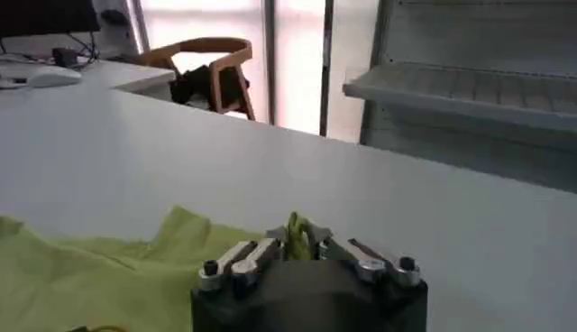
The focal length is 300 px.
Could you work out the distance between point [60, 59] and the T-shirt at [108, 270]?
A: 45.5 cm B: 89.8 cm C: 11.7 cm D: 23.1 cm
B: 89.8 cm
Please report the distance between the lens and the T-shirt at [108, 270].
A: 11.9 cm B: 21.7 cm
B: 21.7 cm
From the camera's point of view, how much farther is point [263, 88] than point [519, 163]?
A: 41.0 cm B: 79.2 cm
B: 79.2 cm
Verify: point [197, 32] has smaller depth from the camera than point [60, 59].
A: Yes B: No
B: No
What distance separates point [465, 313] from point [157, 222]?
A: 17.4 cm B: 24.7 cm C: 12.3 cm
B: 24.7 cm
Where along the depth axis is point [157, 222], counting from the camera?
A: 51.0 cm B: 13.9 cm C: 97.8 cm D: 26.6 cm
D: 26.6 cm
